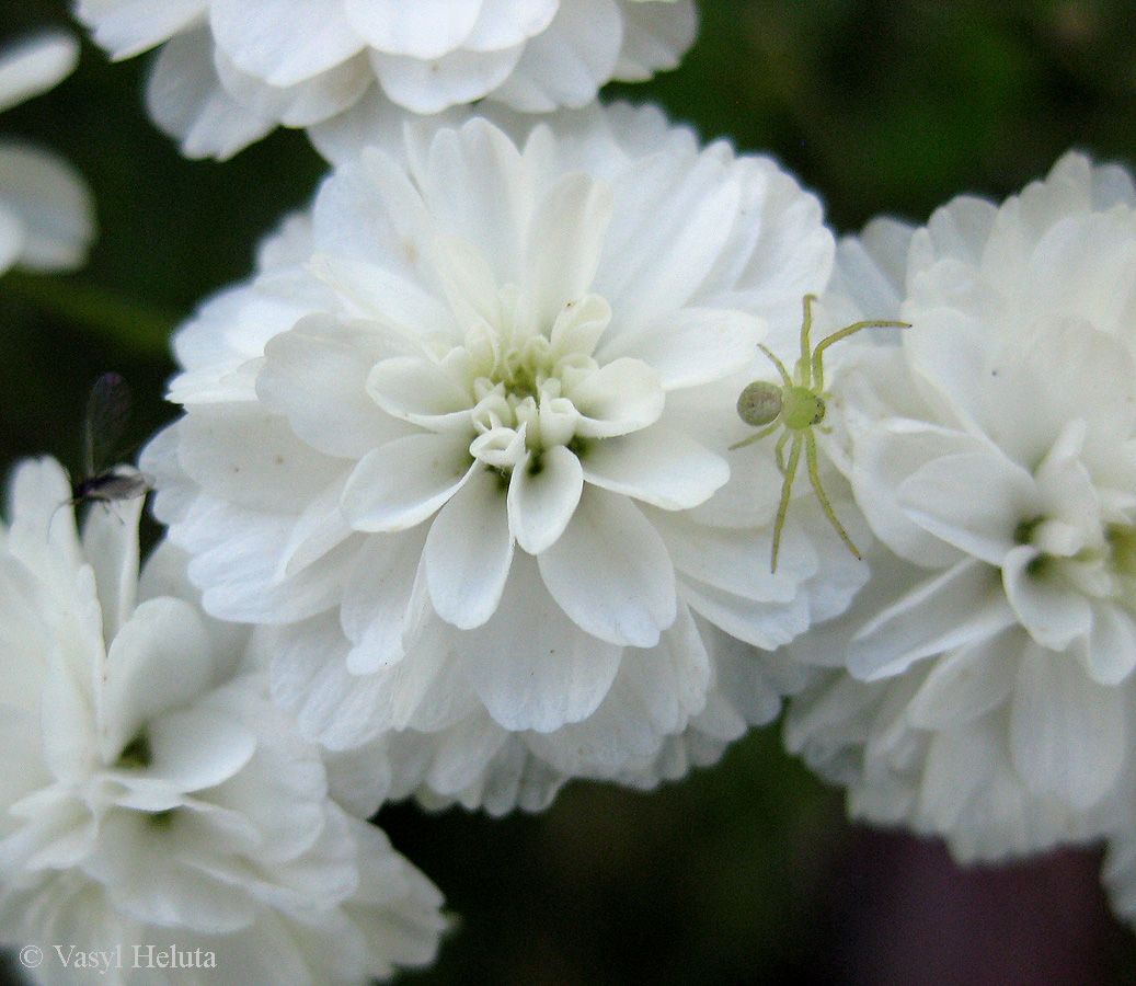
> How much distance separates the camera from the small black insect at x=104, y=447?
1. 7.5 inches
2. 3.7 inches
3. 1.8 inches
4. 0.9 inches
3.
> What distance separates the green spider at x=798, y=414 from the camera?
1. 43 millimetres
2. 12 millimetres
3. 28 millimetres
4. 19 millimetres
1.
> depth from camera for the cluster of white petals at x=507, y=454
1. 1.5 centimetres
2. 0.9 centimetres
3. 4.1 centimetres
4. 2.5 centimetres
3.
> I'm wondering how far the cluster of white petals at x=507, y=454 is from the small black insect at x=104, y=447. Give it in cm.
1.3 centimetres
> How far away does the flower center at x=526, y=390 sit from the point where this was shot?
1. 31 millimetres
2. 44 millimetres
2.
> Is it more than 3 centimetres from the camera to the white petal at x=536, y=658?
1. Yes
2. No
1.
